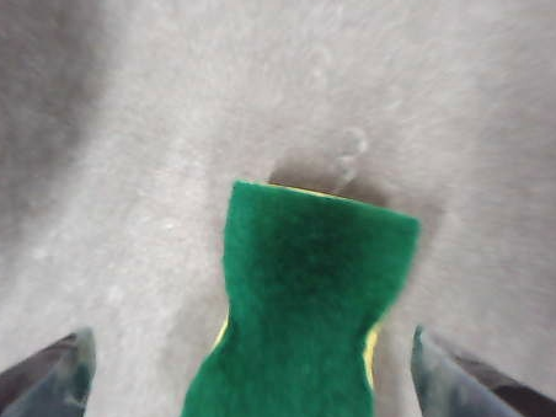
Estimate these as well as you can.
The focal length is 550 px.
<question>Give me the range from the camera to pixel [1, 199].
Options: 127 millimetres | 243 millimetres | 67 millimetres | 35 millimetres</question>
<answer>243 millimetres</answer>
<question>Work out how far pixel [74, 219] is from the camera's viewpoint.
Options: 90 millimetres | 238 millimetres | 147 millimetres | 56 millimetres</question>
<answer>238 millimetres</answer>
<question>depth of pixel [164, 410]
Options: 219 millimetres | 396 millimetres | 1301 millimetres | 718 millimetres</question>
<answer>219 millimetres</answer>
